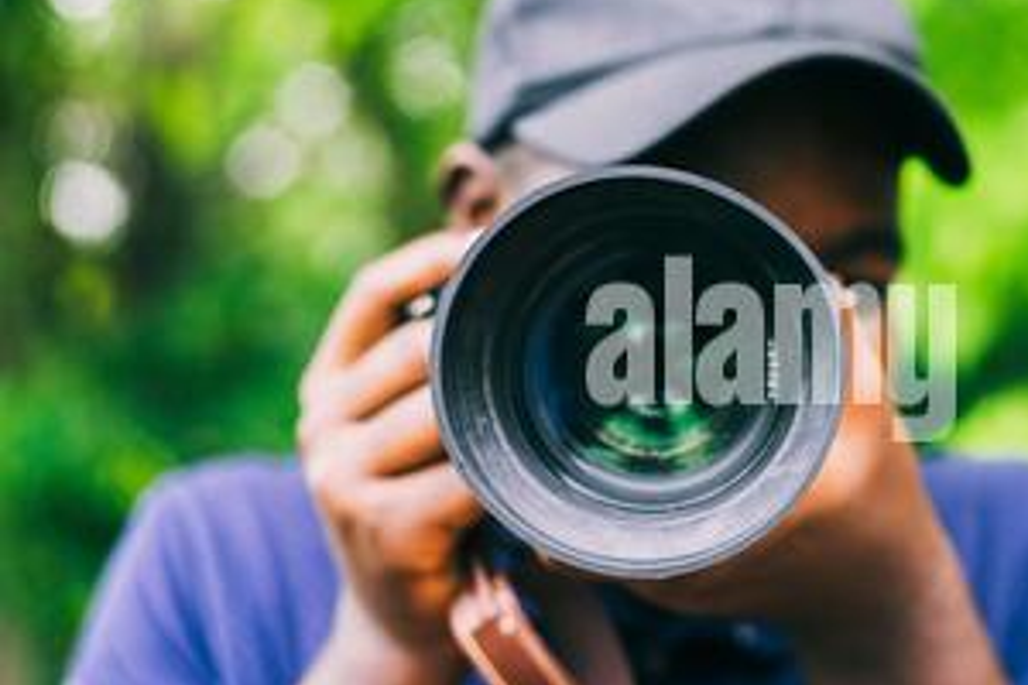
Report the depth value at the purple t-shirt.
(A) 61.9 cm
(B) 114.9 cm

(B) 114.9 cm

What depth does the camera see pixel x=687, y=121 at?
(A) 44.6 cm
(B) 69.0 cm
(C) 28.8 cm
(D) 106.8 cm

(D) 106.8 cm

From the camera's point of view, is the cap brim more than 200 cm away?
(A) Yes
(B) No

(B) No

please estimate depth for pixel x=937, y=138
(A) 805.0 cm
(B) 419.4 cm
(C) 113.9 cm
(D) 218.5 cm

(C) 113.9 cm

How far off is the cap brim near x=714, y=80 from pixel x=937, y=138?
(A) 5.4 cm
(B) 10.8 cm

(B) 10.8 cm

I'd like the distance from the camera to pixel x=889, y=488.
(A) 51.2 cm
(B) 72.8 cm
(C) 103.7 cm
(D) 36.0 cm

(C) 103.7 cm

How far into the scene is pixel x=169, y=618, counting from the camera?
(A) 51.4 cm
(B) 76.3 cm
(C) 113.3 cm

(C) 113.3 cm

